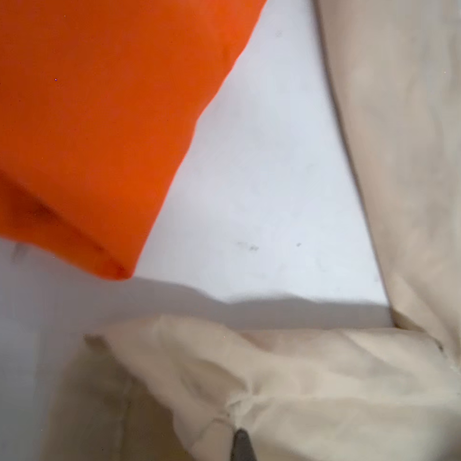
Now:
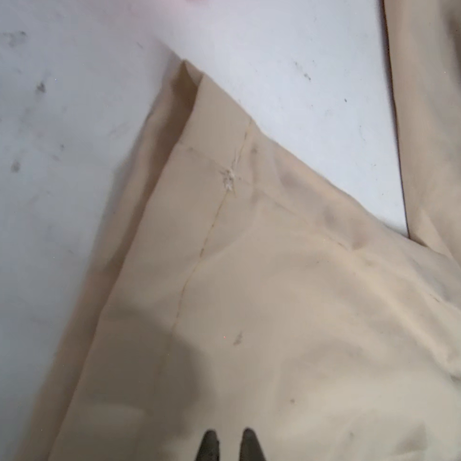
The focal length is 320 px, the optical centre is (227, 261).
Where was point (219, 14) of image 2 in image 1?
[150, 251]
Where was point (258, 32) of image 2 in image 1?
[195, 240]
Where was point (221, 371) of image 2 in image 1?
out of view
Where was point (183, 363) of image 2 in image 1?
out of view
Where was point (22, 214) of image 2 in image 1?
out of view
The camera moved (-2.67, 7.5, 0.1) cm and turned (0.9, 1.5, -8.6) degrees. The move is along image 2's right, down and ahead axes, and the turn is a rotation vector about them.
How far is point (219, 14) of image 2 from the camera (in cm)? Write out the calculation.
Same point in image 1: (150, 251)
Lens distortion: small, but non-square pixels can throw off triangulation
Depth ≈ 11.2 cm
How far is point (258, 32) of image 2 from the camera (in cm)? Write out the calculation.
Same point in image 1: (195, 240)
Lens distortion: small, but non-square pixels can throw off triangulation
Depth ≈ 12.3 cm
